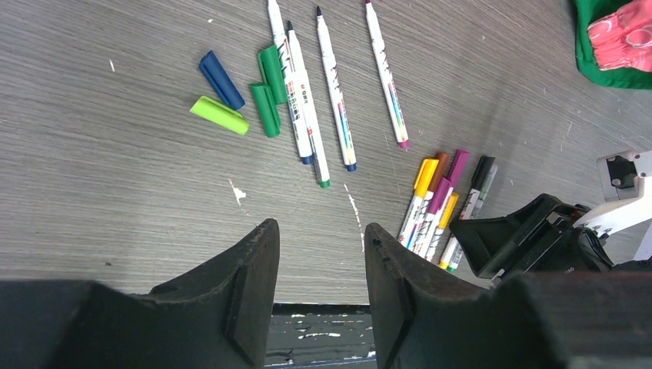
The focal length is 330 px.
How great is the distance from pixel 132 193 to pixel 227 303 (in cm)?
20.3

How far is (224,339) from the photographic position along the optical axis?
6.8cm

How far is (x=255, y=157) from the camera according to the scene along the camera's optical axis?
26.6cm

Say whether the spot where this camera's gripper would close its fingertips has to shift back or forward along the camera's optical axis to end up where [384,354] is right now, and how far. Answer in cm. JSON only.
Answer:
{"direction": "back", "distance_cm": 5.7}

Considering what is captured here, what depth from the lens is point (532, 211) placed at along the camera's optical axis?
28.9 centimetres

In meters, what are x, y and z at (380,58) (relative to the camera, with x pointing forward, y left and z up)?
(0.280, -0.046, 0.108)

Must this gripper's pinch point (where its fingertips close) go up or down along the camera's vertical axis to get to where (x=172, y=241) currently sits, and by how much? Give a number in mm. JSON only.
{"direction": "down", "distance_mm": 25}

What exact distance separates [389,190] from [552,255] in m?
0.15

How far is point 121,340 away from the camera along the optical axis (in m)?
0.04

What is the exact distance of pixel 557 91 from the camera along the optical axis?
40.0cm

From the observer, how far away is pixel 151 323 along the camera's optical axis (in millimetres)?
47

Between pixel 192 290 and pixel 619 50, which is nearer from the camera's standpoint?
pixel 192 290

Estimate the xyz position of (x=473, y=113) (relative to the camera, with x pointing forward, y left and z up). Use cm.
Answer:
(35.1, -15.7, 7.8)

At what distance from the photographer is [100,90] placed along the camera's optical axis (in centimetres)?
21.0

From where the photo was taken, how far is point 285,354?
0.34 meters

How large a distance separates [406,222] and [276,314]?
159 mm

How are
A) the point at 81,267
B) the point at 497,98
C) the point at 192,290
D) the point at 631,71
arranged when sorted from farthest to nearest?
the point at 631,71 → the point at 497,98 → the point at 81,267 → the point at 192,290

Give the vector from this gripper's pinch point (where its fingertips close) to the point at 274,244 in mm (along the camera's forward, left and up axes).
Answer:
(-18, 18, -5)

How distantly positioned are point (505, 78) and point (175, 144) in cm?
33.6

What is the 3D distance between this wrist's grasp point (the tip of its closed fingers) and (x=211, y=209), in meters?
0.14

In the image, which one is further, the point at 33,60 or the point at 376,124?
the point at 376,124

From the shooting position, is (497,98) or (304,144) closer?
(304,144)

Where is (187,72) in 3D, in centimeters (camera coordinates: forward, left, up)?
(22.8, 9.5, 7.9)

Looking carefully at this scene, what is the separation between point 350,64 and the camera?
0.909 feet

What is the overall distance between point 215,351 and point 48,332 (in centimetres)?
3.8

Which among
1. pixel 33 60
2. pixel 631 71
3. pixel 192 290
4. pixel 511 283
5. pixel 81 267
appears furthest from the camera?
pixel 631 71

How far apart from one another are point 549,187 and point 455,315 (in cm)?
49.6
